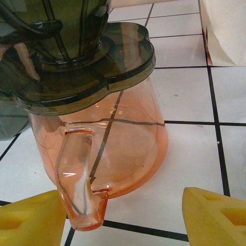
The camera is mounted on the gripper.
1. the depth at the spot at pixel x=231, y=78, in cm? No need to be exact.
I'd estimate 23 centimetres.
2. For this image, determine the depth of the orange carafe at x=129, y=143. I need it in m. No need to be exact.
Its depth is about 0.18 metres.
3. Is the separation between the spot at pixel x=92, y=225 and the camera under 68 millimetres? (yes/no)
no
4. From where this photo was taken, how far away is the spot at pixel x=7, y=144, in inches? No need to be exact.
Looks like 8 inches.
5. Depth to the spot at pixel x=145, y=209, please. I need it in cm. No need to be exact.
I'd say 14 centimetres.
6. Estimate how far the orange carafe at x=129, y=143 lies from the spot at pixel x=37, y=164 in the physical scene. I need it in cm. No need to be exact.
About 9 centimetres.
